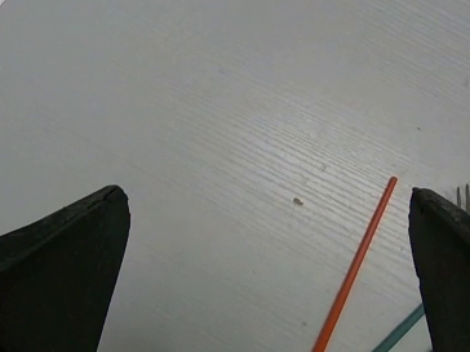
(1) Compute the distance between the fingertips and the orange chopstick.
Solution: 0.208 m.
